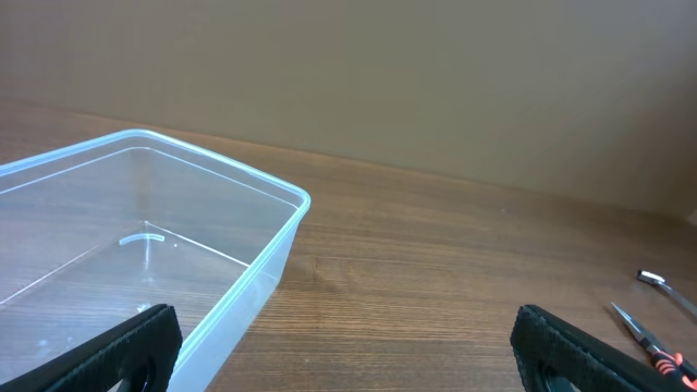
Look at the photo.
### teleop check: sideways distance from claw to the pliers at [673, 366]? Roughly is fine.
Probably 13 in right.

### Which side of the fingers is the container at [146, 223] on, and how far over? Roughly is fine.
Approximately 8 in left.

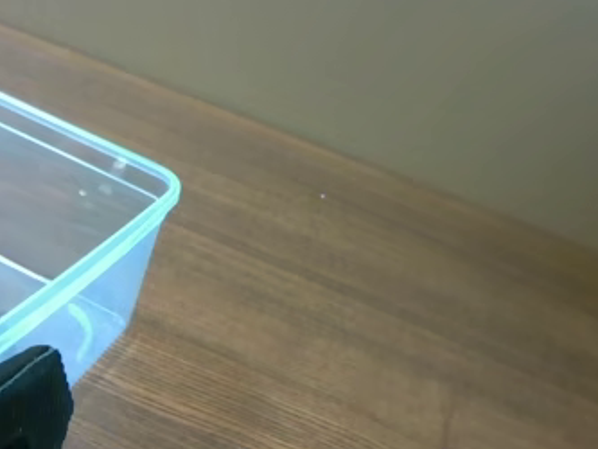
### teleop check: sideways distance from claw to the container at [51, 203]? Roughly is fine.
Probably 7 in left.

